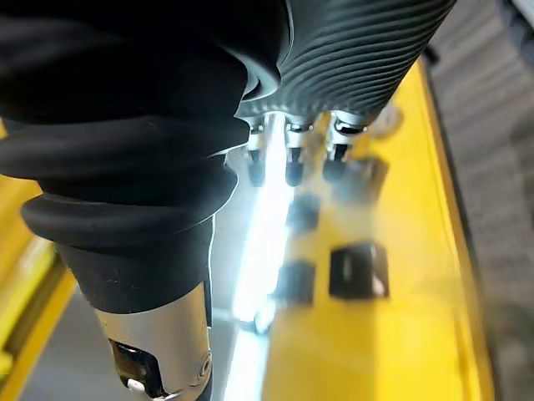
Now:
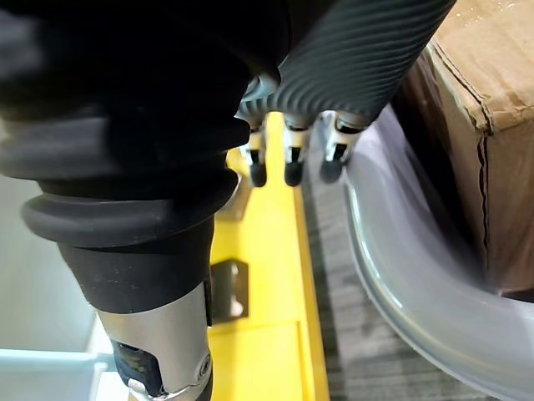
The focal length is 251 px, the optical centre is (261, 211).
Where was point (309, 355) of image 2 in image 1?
[472, 347]
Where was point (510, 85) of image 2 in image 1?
out of view
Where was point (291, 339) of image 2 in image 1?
[447, 327]
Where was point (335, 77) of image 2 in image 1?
on the gripper
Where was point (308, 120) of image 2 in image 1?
on the gripper
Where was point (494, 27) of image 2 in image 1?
out of view
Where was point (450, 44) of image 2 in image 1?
out of view
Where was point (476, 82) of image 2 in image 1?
out of view
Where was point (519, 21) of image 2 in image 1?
out of view
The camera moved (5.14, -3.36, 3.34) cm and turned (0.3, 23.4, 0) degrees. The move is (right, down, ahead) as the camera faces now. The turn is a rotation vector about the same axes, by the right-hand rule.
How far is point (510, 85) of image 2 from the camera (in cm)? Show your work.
In image 1: out of view, so can't triangulate
Depth by eye ≈ 7.2 cm
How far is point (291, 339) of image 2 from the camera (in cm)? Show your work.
In image 1: (447, 327)
Lens distortion: small
With the camera's turn undone = (447, 327) rotated by (-0.3, -23.4, 0) degrees = (320, 308)
Shift in y = 308 − 339 = -31 px
Pixels from centre = 308 − 211 = 97 px
Depth = (focal length × move down − pixels from centre × move ahead) ÷ shift = (251 × (-3.36) − 97 × 3.34) ÷ (-31) = (-843.36 − 323.98) ÷ (-31) = -1167.34 ÷ (-31) = 37.7 cm
